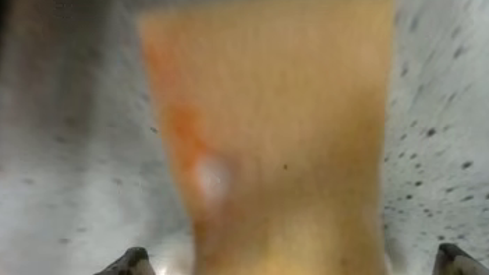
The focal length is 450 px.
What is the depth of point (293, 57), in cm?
9.8
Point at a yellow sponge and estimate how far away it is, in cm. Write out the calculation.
Pixel: (268, 110)
Opposite edges: (175, 181), (379, 173)
Apparent size = sqrt((379 - 175)**2 + (181 - 173)**2) = 204 px
Physical size ~ 4.7 cm
Depth = focal length * physical size / apparent size = 450 * 4.7 / 204 = 10.4 cm
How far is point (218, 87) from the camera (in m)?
0.097
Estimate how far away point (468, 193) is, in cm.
12.4
